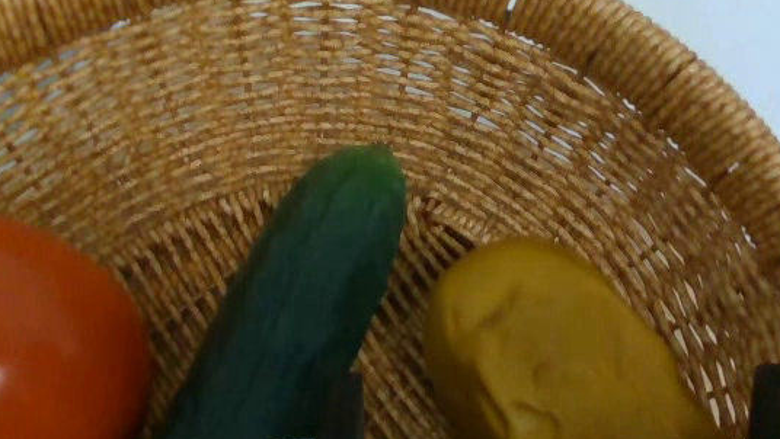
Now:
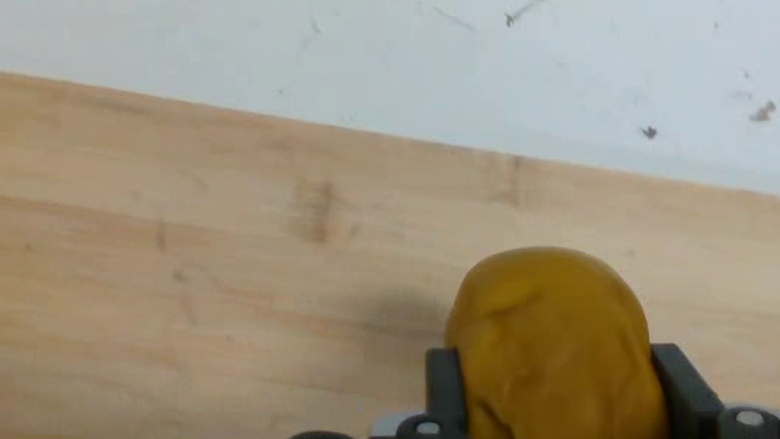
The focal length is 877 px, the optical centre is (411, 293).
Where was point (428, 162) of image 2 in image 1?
out of view
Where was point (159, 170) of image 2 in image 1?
out of view
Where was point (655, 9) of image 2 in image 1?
out of view
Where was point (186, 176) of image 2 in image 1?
out of view
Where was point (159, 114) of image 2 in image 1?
out of view
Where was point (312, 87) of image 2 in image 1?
out of view
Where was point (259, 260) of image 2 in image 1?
out of view
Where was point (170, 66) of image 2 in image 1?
out of view
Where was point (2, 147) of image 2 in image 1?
out of view
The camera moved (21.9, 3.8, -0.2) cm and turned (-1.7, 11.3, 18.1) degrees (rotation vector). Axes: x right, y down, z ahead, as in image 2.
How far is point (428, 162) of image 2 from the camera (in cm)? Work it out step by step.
Same point in image 1: out of view, so can't triangulate
Depth ~ 29.4 cm
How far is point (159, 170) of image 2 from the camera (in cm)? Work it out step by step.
Same point in image 1: out of view, so can't triangulate
Depth ~ 28.3 cm
